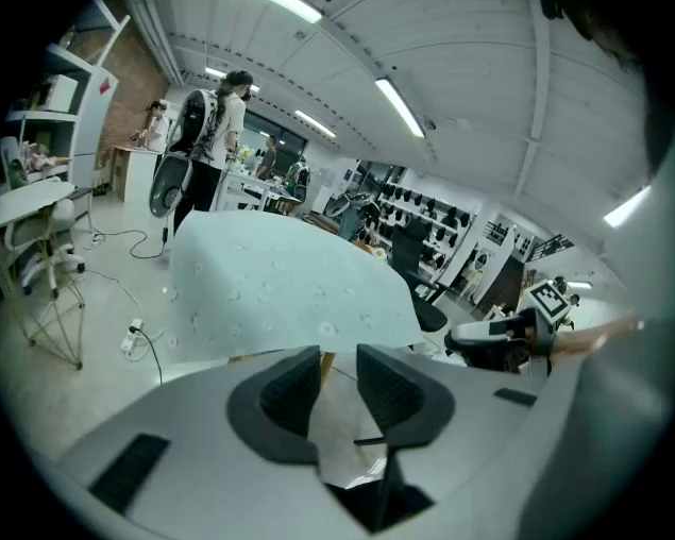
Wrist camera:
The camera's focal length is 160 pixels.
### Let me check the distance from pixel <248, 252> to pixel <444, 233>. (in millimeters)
3123

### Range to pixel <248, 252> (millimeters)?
269

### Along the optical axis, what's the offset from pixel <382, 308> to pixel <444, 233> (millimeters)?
2200

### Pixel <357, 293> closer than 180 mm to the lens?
No.

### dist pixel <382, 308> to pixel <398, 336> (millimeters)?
68

